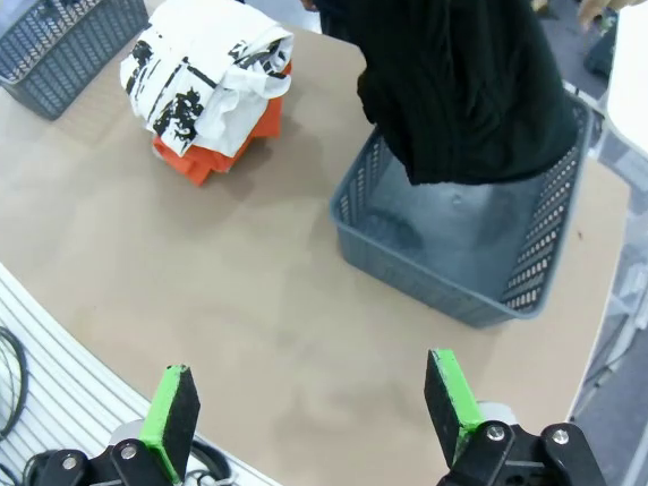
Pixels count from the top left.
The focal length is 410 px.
From the camera's point of view, which is nearer: pixel column 454, row 408 or pixel column 330, row 466? Format: JSON
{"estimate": "pixel column 454, row 408"}
Where along the depth axis is pixel column 156, row 331, counting from the camera? Give it in centimeters. Format: JSON
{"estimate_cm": 47.1}
distance from pixel column 47, row 154 to pixel column 330, row 466? Give it in centimeters. Format: JSON
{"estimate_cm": 64.6}
Pixel column 594, row 102 or pixel column 47, row 154: which one is nearer the camera? Format: JSON
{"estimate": "pixel column 47, row 154"}
Camera distance of pixel column 17, row 126? Give it in centimeters. Format: JSON
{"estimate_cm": 61.3}
What's the distance from my viewpoint to pixel column 181, row 451? Give it in centimeters. Format: JSON
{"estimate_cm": 10.7}
Pixel column 156, row 331 and pixel column 181, row 451: distance? Give it in centimeters. Format: JSON
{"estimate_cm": 40.1}
